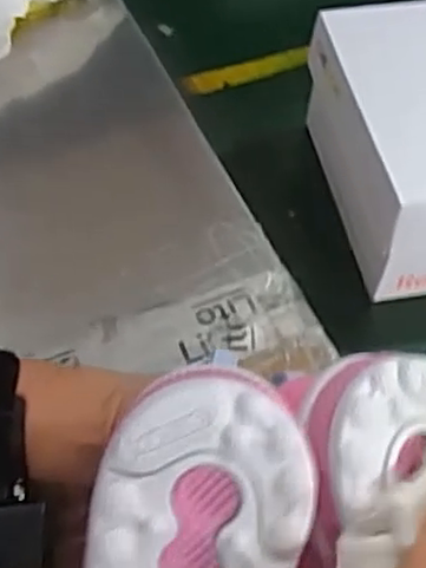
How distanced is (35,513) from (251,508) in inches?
5.78

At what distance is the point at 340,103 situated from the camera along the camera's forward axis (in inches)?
22.31

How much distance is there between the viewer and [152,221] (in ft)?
3.565

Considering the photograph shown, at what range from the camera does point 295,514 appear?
1.002ft

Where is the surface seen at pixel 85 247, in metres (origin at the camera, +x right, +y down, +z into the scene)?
(-0.170, -0.051, 1.085)

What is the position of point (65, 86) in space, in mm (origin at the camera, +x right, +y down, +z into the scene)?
(-190, -255, 1028)

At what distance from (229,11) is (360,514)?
0.699 m

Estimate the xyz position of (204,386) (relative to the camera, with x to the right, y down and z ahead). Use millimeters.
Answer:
(-3, 37, 302)

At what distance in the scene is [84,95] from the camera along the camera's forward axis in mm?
1054

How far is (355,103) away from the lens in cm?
53.5

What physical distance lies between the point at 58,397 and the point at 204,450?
0.139 meters

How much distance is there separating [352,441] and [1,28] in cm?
49.8

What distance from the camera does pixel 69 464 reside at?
414 mm

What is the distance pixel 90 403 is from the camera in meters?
0.415

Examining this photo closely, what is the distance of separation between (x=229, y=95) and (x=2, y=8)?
0.670ft

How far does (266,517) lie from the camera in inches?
12.03

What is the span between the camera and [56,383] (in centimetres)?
42.3
